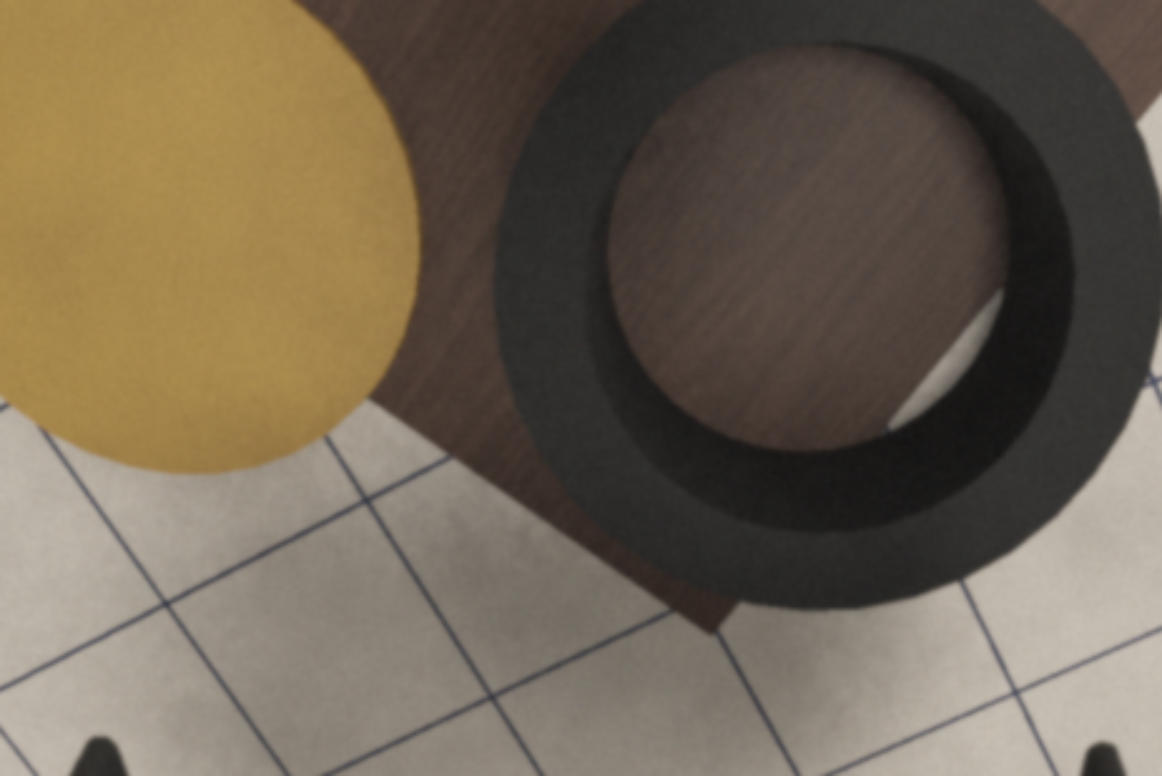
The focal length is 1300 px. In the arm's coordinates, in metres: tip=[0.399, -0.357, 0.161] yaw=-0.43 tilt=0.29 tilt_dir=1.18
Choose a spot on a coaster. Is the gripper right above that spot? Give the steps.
Coaster: pixel (159, 207)
Going straight down, the gripper lands at: (648, 494)
Gap right in the picture ≈ -0.093 m
Gap up in the picture ≈ 0.041 m
Picture right, in the arm's axes = (cos(yaw), sin(yaw)) = (cos(-0.43), sin(-0.43)) = (0.909, -0.417)
Picture up, in the arm's axes = (-sin(yaw), cos(yaw)) = (0.417, 0.909)
Move = gap right × picture right + gap up × picture up = -0.093 × (0.909, -0.417) + 0.041 × (0.417, 0.909) = (-0.067, 0.076) m
Target = tip + move = (0.399, -0.357) + (-0.067, 0.076) = (0.332, -0.281) m
Distance to move = √((-0.067)² + 0.076²) = 0.101 m
Lined up (within 0.02 m)? 0.101 ≥ 0.02, so no
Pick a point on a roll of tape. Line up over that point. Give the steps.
Roll of tape: pixel (975, 433)
Going straight down, the gripper lands at: (648, 494)
Gap right in the picture ≈ 0.056 m
Gap up in the picture ≈ 0.006 m
Picture right, in the arm's axes = (cos(yaw), sin(yaw)) = (cos(-0.43), sin(-0.43)) = (0.909, -0.417)
Picture up, in the arm's axes = (-sin(yaw), cos(yaw)) = (0.417, 0.909)
Move = gap right × picture right + gap up × picture up = 0.056 × (0.909, -0.417) + 0.006 × (0.417, 0.909) = (0.053, -0.018) m
Target = tip + move = (0.399, -0.357) + (0.053, -0.018) = (0.452, -0.375) m
Distance to move = √(0.053² + (-0.018)²) = 0.056 m
Lined up before the move (within 0.02 m)? 0.056 ≥ 0.02, so no
